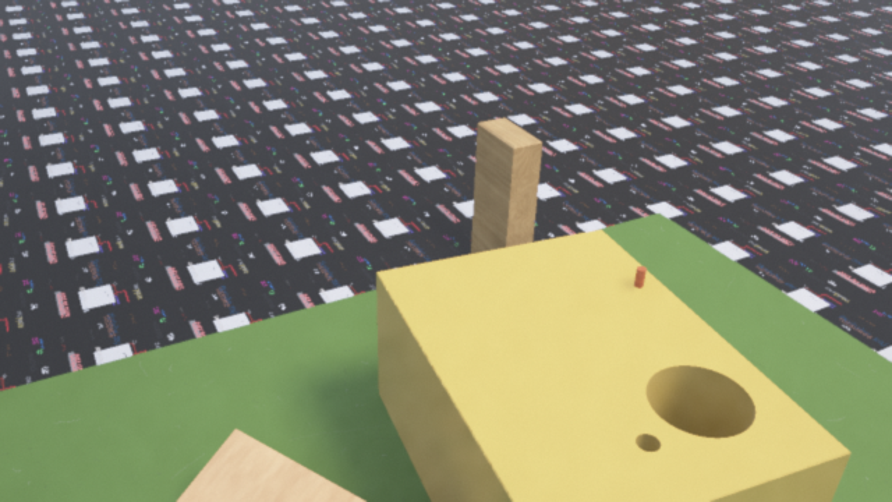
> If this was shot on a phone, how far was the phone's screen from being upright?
~31 degrees.
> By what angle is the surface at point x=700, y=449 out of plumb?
~90 degrees.
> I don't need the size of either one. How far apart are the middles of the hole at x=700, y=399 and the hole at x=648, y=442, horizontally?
~3.5 cm.
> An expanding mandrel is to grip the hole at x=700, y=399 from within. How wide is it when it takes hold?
~4.2 cm.
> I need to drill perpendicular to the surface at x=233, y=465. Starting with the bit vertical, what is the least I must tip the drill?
~20 degrees.
